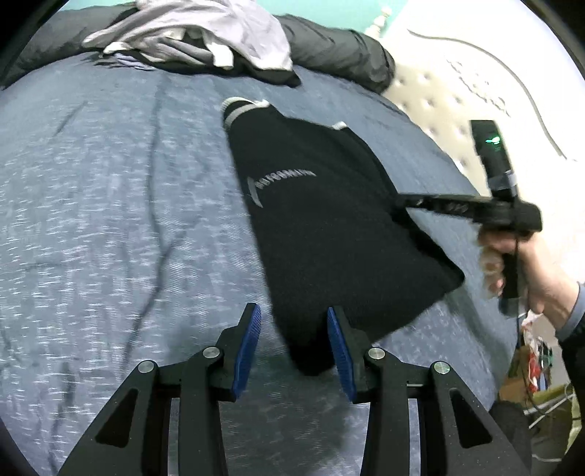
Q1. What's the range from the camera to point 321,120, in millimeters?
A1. 416 millimeters

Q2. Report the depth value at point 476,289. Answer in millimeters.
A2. 308 millimeters

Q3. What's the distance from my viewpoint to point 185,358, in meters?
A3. 0.125 meters

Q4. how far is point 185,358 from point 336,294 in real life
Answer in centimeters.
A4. 11.2 centimeters

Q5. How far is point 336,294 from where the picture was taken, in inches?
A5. 5.7 inches

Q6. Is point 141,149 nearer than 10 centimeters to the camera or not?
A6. Nope

